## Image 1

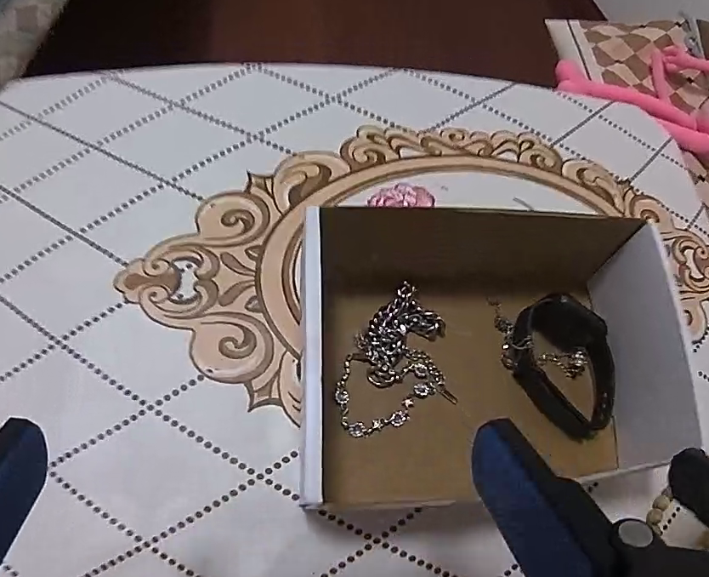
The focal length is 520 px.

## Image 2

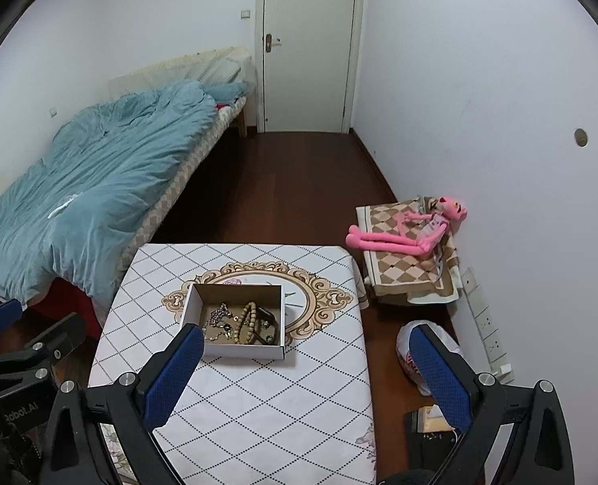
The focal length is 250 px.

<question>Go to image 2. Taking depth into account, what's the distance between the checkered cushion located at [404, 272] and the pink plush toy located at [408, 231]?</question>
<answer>About 22.1 centimetres</answer>
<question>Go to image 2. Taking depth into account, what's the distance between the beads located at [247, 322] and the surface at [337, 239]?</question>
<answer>About 89.0 centimetres</answer>
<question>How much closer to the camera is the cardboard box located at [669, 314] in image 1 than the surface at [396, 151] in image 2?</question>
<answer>114.6 centimetres</answer>
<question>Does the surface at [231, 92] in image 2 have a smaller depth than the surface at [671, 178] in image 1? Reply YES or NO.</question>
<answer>NO</answer>
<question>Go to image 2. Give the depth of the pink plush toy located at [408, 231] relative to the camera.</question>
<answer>About 97.4 centimetres</answer>
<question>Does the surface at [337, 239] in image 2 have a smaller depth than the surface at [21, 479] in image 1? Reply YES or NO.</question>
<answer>NO</answer>
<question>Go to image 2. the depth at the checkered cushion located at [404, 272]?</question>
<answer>About 83.5 centimetres</answer>
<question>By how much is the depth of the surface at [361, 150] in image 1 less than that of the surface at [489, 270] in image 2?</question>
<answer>30.8 centimetres</answer>
